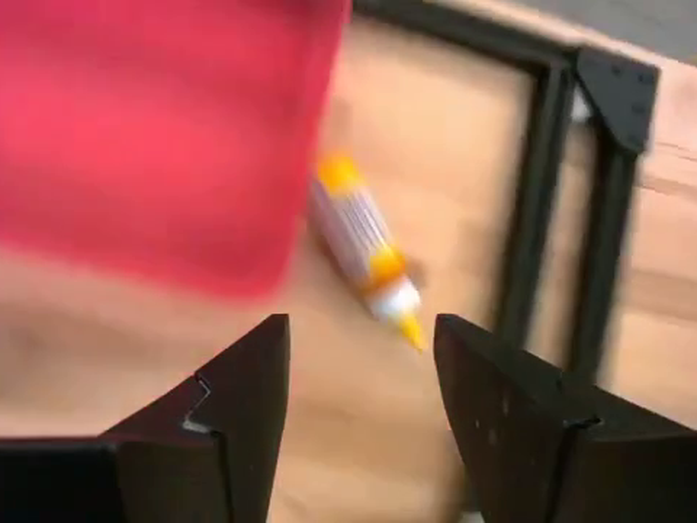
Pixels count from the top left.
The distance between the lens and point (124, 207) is 259 millimetres.
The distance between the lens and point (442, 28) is 295 millimetres.
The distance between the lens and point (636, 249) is 328 millimetres.
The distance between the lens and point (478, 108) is 311 millimetres.
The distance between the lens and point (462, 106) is 308 millimetres.
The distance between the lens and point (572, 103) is 306 millimetres.
